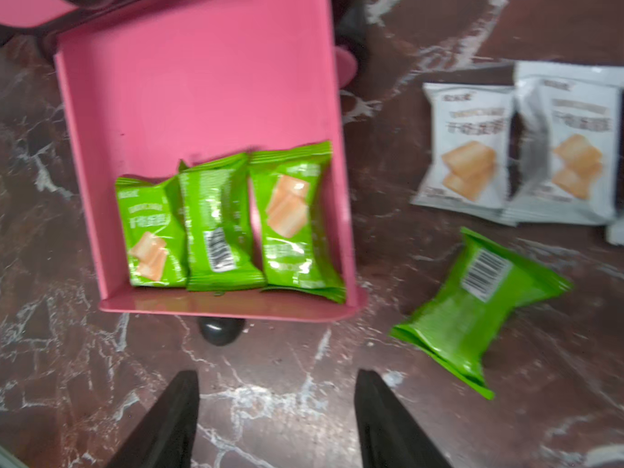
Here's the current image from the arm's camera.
[INFO] L/R offset from the gripper to the green cookie packet seen at (496, 282) (centimetres): 11.1 right
[INFO] required vertical TCP shift to the pulled-out pink plastic drawer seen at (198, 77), wrist frame (centimetres): 7.1 up
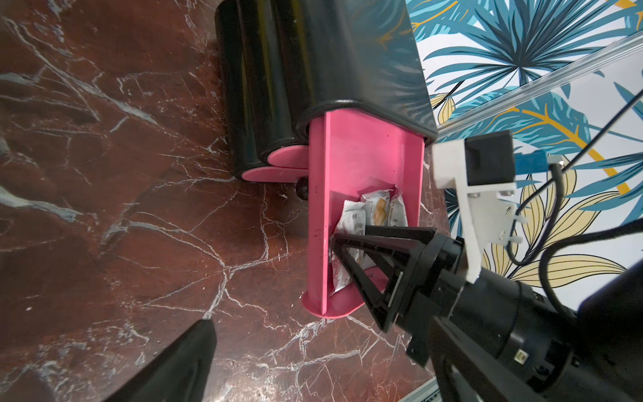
[INFO] L/R offset from the gripper to the packet seen at (351, 223) (centimetres): 3.1 right
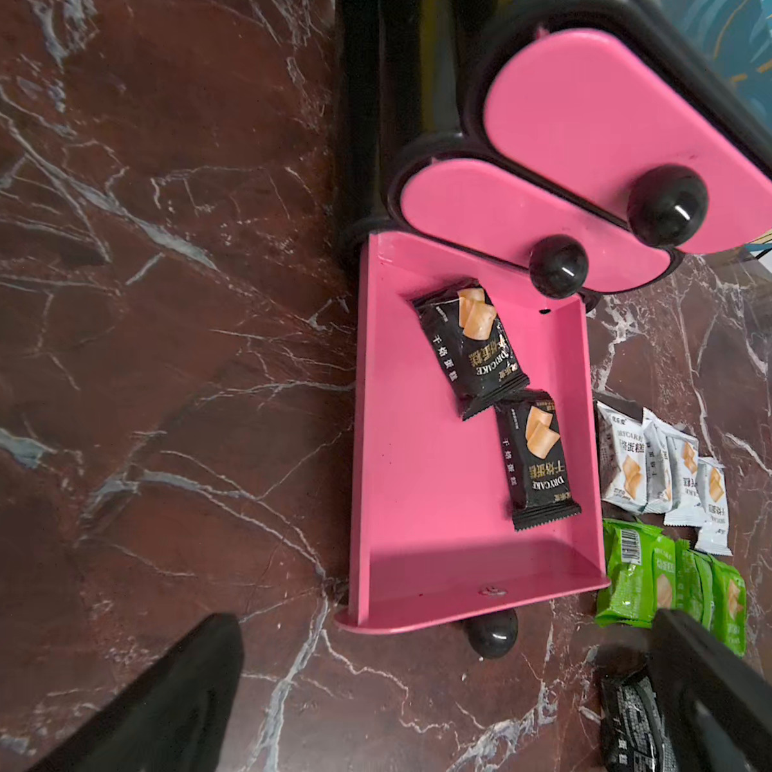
[INFO] L/R offset from the gripper to the round black knob seen at (666, 210) (centimetres): 8.9 right
